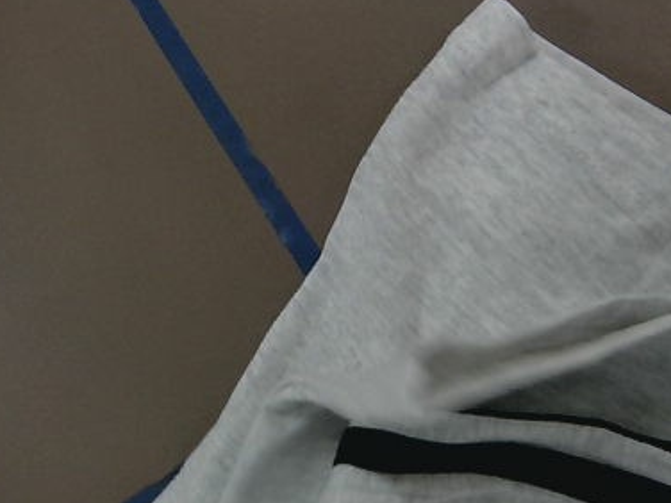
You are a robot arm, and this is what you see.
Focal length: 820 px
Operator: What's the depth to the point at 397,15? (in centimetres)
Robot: 28.3 cm
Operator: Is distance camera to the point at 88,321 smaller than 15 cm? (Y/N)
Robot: N
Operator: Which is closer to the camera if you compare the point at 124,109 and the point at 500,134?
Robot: the point at 500,134
